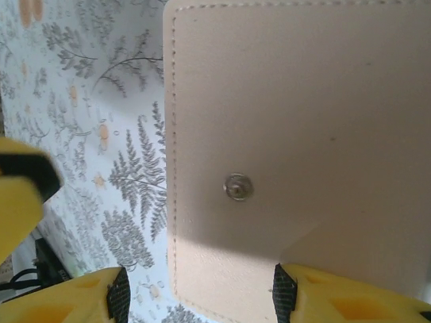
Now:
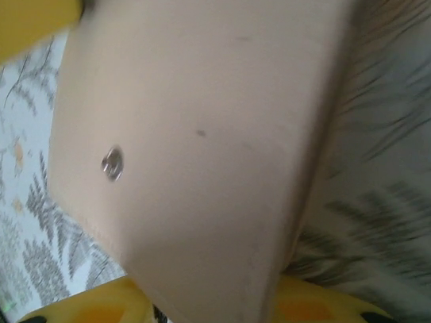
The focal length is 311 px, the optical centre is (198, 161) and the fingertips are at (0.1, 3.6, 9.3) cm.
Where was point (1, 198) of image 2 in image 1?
[82, 176]
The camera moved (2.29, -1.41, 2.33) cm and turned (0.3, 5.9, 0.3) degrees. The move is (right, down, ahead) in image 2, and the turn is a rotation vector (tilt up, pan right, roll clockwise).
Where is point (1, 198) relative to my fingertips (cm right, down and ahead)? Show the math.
Match in image 1: (82, 176)
Lens distortion: small
Corrected for the turn = (82, 176) rotated by (-0.3, -5.9, -0.3) degrees = (44, 179)
Parallax in x = 44 - 1 = 43 px
Pixels from centre = 44 - 198 = -154 px
Depth = (focal length * move right - pixels from centre * move ahead) / parallax = (311 * 2.29 - (-154) * 2.33) / 43 = (712.19 - (-358.82)) / 43 = 1071.01 / 43 = 24.9 cm
Right of the camera = (x - centre x) * depth / focal length = (1 - 198) * 24.9 / 311 = -15.8 cm
Down from the camera = (y - centre y) * depth / focal length = (198 - 161) * 24.9 / 311 = 3.0 cm
From the fingertips = (right, down, depth) - fingertips = (-15.8, 3.0, 24.9) - (0.1, 3.6, 9.3) = (-15.9, -0.6, 15.6) cm
Between the fingers? no
